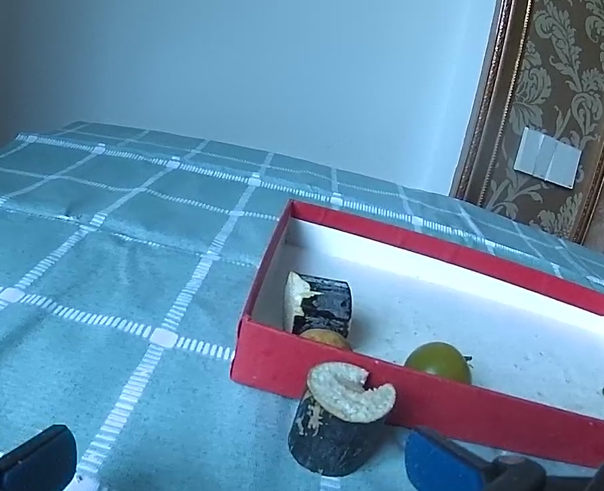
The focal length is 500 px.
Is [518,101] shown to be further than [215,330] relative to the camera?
Yes

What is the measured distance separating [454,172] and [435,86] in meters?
0.173

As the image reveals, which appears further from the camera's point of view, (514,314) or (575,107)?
(575,107)

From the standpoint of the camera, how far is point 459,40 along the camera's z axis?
35.62 inches

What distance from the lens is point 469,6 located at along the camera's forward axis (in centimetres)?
87.9

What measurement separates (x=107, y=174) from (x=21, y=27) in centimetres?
50.5

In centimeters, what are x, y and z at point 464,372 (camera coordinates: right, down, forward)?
(7.9, 5.8, 22.6)

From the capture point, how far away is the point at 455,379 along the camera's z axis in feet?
0.725

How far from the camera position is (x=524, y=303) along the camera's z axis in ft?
1.273

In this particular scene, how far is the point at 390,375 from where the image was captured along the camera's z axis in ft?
0.678

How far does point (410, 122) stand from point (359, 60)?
0.156 meters

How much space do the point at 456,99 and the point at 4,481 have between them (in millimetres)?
976

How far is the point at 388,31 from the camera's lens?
34.22 inches

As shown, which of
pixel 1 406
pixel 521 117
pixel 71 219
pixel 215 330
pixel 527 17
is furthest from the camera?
pixel 521 117

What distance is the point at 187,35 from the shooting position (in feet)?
2.637

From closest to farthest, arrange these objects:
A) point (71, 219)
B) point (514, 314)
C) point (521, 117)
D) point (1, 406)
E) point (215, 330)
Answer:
point (1, 406)
point (215, 330)
point (71, 219)
point (514, 314)
point (521, 117)

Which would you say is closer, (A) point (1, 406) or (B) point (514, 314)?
(A) point (1, 406)

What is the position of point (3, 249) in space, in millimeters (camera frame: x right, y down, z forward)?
(-191, -2, 283)

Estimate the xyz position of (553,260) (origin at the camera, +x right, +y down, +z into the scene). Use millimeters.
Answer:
(326, 11, 589)

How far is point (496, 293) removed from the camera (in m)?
0.388

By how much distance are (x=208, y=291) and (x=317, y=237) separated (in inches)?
4.56

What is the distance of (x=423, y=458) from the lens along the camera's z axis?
12.8cm

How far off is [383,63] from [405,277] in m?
0.632
